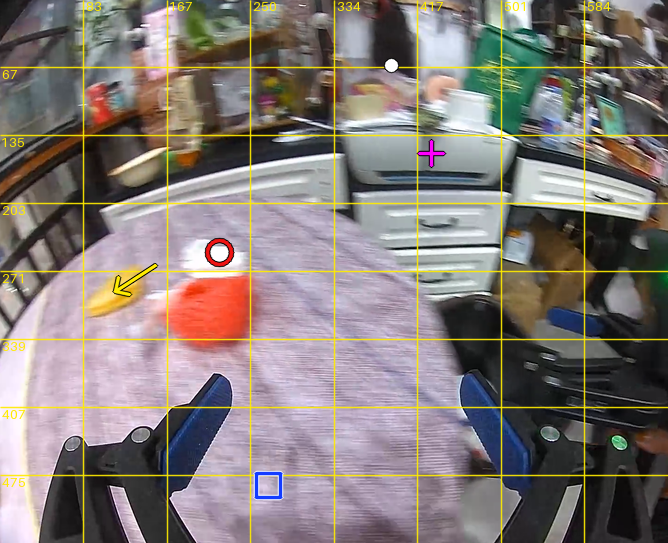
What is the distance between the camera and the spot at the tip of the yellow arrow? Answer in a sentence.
It's 28.7 cm away.
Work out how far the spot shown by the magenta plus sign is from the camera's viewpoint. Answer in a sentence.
Its depth is about 57.1 cm.
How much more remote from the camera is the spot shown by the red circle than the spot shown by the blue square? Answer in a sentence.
The gap is 18.1 cm.
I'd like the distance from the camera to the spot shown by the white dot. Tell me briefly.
Maybe 74.0 cm.
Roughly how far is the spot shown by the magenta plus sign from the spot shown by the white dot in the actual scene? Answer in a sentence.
That's roughly 44.6 cm.
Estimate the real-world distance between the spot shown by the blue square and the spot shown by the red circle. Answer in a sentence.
It comes to 25.7 cm.
